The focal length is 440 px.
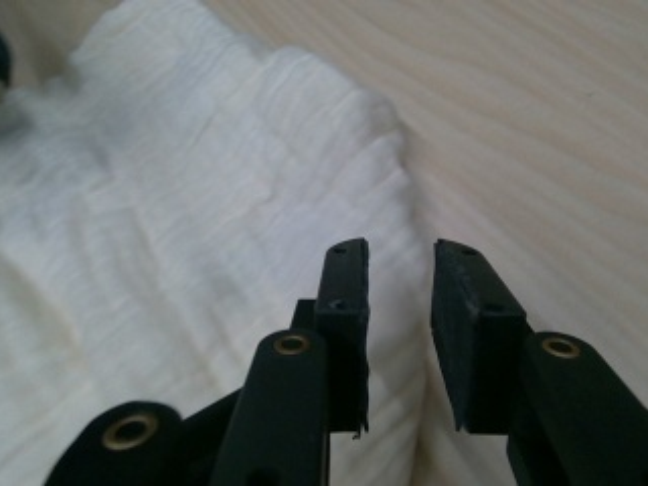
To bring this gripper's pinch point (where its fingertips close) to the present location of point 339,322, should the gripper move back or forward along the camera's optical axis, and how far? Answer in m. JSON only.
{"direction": "back", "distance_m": 0.039}

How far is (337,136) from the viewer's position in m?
0.164

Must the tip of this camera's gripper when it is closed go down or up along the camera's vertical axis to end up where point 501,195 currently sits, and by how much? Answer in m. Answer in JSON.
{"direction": "up", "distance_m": 0.023}

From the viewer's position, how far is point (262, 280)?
0.140 m

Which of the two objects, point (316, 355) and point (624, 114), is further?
point (624, 114)

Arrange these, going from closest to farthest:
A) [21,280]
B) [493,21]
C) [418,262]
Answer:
[418,262] < [21,280] < [493,21]

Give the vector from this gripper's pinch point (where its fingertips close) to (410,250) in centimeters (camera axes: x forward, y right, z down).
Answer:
(1.6, 0.8, -0.4)

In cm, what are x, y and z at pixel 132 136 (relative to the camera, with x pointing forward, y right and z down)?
(19.6, -8.2, -4.6)

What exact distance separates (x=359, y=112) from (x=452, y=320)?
0.347 feet

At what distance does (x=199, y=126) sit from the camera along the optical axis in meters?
0.189

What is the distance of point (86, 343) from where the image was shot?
15.0 centimetres

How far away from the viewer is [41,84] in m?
0.225

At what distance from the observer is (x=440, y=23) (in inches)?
7.83

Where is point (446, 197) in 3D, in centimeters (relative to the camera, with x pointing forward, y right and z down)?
(15.5, 4.4, -1.6)

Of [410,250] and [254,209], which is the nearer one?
[410,250]

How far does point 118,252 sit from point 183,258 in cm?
2.7

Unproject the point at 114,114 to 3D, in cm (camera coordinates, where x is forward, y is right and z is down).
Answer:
(20.5, -9.4, -5.8)

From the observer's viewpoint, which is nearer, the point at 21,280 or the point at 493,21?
the point at 21,280

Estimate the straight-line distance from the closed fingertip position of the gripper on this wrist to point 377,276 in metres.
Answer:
0.013

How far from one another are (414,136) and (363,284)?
0.107 meters

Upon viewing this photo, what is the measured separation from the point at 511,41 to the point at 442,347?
16.0cm

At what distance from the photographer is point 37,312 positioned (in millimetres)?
161

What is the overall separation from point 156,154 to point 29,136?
6.7 centimetres

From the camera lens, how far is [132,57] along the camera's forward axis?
0.223m

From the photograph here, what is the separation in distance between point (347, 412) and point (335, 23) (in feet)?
0.626

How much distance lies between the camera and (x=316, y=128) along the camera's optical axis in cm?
16.8

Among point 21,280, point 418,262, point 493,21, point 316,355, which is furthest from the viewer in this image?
point 493,21
